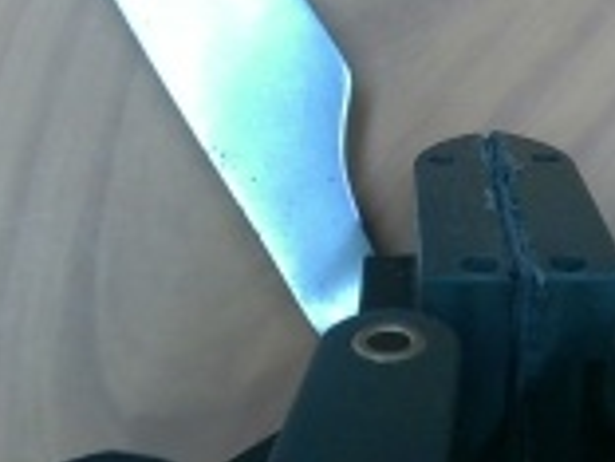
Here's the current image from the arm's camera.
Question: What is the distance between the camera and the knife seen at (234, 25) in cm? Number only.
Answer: 11.5

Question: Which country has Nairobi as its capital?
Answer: Kenya

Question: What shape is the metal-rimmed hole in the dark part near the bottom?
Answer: Round

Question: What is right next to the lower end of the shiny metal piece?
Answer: A dark part with a metal-rimmed hole is right next to its lower end.

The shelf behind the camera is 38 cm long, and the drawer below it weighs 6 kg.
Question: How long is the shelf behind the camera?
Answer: The shelf behind the camera is 38 cm long.

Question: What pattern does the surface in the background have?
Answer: Streaky wood grain

